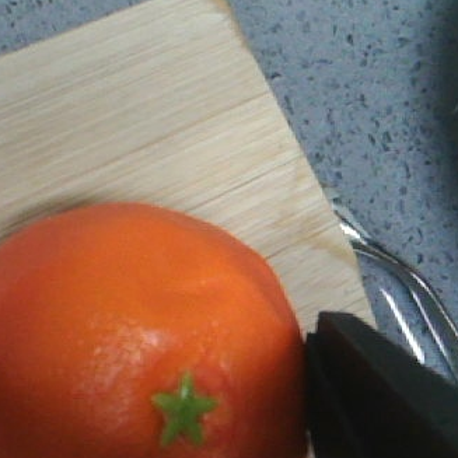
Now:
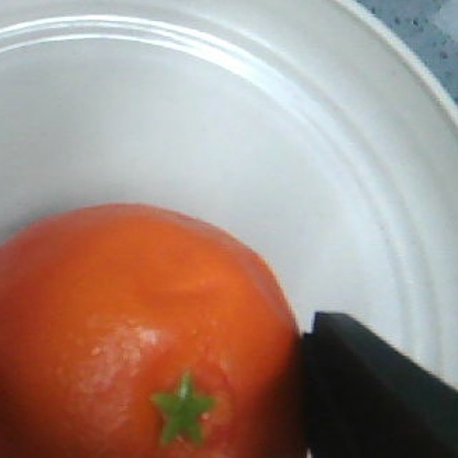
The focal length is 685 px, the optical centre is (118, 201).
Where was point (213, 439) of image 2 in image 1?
moved
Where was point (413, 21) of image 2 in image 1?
out of view
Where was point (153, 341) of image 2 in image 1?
moved
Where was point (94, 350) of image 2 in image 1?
moved
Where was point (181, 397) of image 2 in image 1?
moved
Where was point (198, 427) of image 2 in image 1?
moved
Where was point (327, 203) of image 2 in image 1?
out of view
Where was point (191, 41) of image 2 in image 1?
out of view
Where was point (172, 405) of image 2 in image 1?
moved
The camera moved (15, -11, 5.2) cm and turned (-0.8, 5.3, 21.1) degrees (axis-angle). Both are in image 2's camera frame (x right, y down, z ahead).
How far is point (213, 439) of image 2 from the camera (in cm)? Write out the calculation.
In image 1: it moved, so can't triangulate
Depth by eye ≈ 9.6 cm
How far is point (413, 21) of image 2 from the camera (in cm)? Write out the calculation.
In image 1: out of view, so can't triangulate
Depth by eye ≈ 21.2 cm
